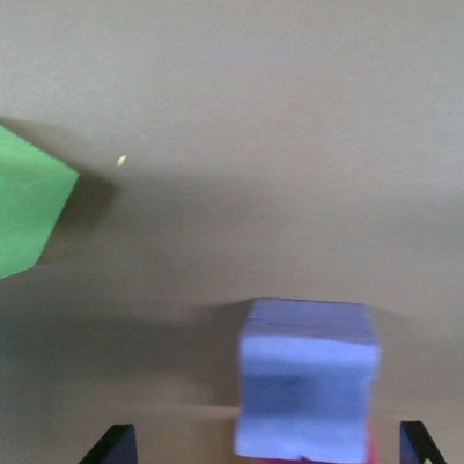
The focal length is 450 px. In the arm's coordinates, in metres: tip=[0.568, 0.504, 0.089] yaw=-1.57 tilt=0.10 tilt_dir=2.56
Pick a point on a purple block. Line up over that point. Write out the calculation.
Purple block: pixel (310, 353)
Where the gripper would land: (276, 391)
Offset right in the picture ~ 0.015 m
Offset up in the picture ~ 0.017 m
Picture right, in the arm's axes = (cos(yaw), sin(yaw)) = (cos(-1.57), sin(-1.57)) = (0.001, -1.000)
Picture up, in the arm's axes = (-sin(yaw), cos(yaw)) = (1.000, 0.001)
Move = offset right * picture right + offset up * picture up = 0.015 * (0.001, -1.000) + 0.017 * (1.000, 0.001) = (0.017, -0.015) m
Goal = tip + move = (0.568, 0.504) + (0.017, -0.015) = (0.585, 0.489) m
Length of the move = sqrt(0.017**2 + (-0.015)**2) = 0.023 m
Already lined up (within 0.02 m)? 0.023 >= 0.02, so no
